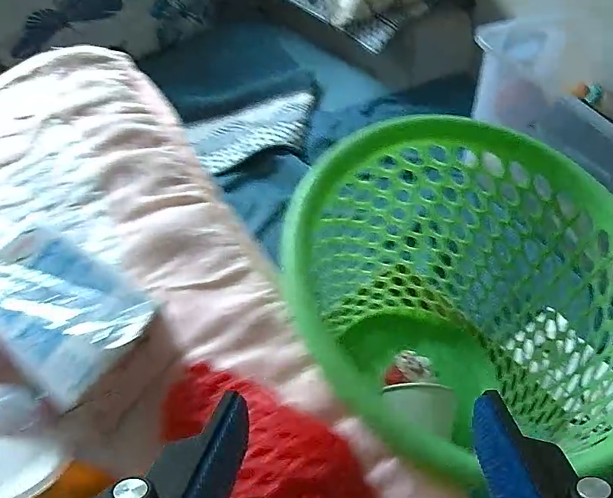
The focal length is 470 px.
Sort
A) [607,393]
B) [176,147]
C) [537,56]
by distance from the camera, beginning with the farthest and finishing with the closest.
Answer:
1. [537,56]
2. [176,147]
3. [607,393]

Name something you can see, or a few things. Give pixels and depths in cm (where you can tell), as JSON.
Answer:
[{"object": "clear storage bin", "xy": [611, 136]}, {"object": "blue-white carton", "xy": [62, 304], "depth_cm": 19.6}, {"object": "pink blanket", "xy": [54, 159], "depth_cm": 32.3}, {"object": "white paper cup", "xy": [420, 407]}]

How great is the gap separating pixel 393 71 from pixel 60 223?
0.780 meters

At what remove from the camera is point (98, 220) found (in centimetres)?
28.4

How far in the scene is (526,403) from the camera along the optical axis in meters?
0.389

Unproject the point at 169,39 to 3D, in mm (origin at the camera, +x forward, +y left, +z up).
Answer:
(1041, 345, 515)

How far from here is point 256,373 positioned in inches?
8.64

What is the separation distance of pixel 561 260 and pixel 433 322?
6.95 inches

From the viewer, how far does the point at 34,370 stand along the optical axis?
0.174m

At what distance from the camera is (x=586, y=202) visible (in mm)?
324

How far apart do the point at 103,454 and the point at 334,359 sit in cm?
12.2

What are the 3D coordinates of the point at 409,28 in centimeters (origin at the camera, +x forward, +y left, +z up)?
(83.3, -19.0, 43.5)

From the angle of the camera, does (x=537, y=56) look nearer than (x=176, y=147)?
No

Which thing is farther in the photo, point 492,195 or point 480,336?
point 480,336

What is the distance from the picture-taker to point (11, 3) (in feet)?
2.537

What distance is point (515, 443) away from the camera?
86 mm

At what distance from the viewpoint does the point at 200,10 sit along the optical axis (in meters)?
1.074

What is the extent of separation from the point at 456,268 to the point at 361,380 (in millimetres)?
268
